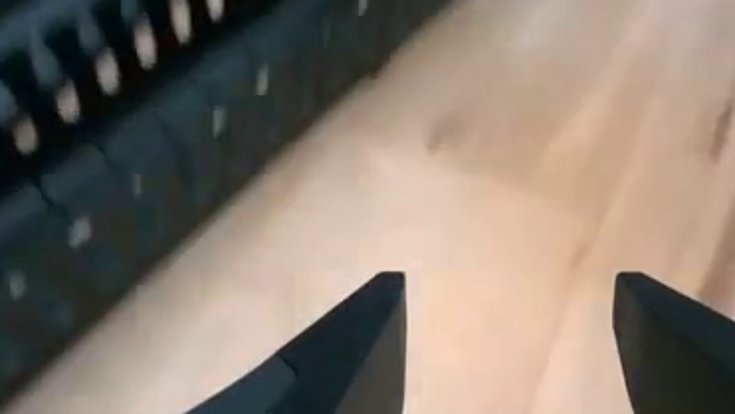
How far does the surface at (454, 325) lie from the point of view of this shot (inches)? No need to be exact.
Approx. 7 inches.
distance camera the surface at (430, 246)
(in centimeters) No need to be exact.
Approx. 18 centimeters.
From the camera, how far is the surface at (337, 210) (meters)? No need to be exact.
Approx. 0.19 meters.
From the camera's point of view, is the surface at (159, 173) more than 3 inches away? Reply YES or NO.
YES.
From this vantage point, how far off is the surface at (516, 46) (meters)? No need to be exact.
Approx. 0.23 meters.
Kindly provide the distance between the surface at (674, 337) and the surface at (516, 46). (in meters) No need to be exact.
Approx. 0.17 meters.
